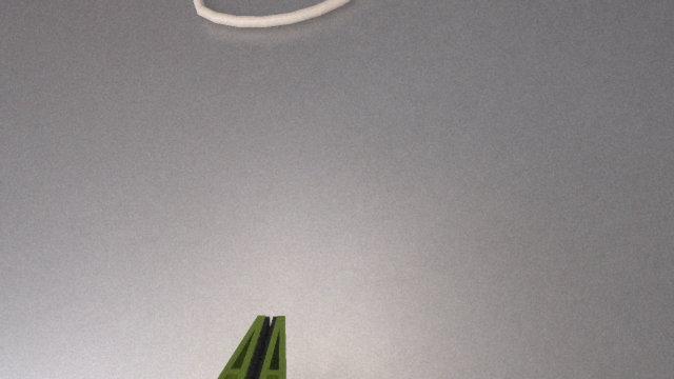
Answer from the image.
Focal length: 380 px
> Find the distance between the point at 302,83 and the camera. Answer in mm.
roughly 190 millimeters
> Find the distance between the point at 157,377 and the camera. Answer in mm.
roughly 149 millimeters
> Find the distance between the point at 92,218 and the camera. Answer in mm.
roughly 167 millimeters
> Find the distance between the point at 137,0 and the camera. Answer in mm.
roughly 204 millimeters
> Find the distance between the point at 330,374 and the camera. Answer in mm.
roughly 150 millimeters
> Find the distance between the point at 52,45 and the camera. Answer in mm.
roughly 194 millimeters
